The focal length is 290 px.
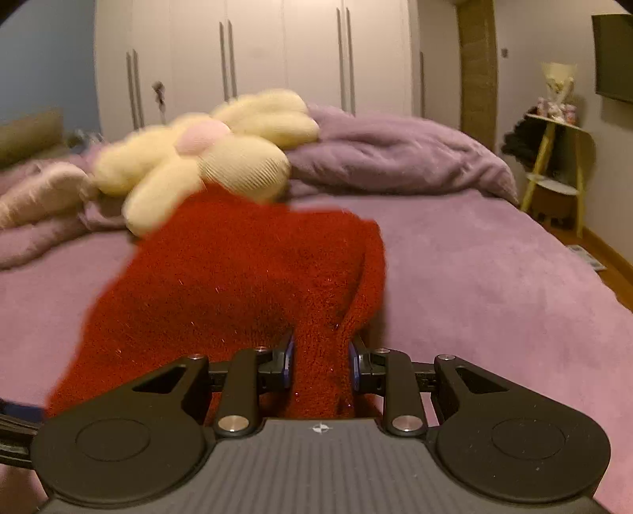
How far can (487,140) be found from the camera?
260.0cm

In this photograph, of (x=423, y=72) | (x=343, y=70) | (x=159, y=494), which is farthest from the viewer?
(x=423, y=72)

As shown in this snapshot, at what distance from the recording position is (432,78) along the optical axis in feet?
9.39

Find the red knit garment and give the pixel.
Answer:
(237, 277)

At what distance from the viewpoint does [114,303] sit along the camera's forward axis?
0.502 ft

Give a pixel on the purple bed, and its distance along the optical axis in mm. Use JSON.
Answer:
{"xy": [495, 277], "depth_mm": 283}

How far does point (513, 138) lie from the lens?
1.65 m

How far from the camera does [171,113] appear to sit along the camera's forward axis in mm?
1741

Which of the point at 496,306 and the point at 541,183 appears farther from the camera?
the point at 541,183

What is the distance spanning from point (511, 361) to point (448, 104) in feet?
12.52

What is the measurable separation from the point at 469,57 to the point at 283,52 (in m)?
2.41

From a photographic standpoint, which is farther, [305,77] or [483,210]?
[305,77]

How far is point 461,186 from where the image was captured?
0.51 metres

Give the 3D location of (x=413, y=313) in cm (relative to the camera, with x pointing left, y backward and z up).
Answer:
(-8.3, -25.3, -4.2)

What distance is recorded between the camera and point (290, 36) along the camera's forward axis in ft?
4.90

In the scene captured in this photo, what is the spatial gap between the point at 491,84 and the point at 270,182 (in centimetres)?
307.1

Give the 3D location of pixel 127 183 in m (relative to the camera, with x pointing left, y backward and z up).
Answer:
(0.403, -0.499, 0.172)

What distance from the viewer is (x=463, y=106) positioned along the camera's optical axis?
9.710ft

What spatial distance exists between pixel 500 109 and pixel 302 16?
6.725 ft
